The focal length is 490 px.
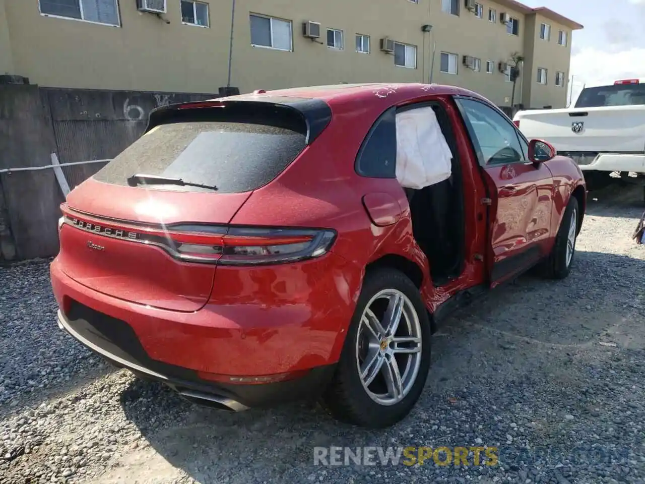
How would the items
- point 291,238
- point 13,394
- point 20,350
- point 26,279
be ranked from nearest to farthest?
point 291,238 < point 13,394 < point 20,350 < point 26,279

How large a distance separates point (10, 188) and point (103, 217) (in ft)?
12.7

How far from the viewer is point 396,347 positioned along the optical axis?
103 inches

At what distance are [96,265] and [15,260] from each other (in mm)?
3918

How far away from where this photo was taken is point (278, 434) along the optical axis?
8.34 feet

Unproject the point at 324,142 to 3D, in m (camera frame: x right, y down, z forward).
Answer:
(0.01, -0.47, 2.29)

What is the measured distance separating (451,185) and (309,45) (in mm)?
11772

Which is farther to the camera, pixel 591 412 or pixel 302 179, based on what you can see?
pixel 591 412

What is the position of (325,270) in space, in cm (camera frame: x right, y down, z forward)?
(1, 12, 205)

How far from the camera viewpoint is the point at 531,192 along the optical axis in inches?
152

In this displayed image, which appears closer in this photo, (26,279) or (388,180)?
(388,180)

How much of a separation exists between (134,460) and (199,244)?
1200 mm

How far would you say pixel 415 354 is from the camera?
2705 millimetres

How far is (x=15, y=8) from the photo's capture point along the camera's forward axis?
844 cm

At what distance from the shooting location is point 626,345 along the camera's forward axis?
11.2ft

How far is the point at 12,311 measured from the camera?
4.17 m

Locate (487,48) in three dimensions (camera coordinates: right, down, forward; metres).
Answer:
(7.62, -8.92, 22.47)

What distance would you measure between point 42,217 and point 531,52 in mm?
26355

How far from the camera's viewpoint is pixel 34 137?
5410 mm

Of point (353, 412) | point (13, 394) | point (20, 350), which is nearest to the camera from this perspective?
point (353, 412)

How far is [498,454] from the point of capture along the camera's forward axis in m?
2.35

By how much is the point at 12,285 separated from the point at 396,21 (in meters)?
15.5

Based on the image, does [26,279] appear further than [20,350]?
Yes
